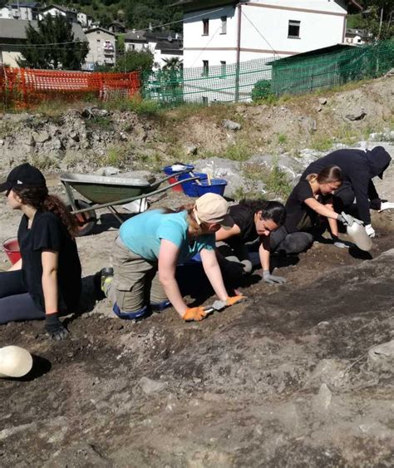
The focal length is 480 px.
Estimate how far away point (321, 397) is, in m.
2.279
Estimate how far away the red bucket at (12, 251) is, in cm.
448.0
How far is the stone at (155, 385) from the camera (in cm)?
275.8
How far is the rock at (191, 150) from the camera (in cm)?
1177.0
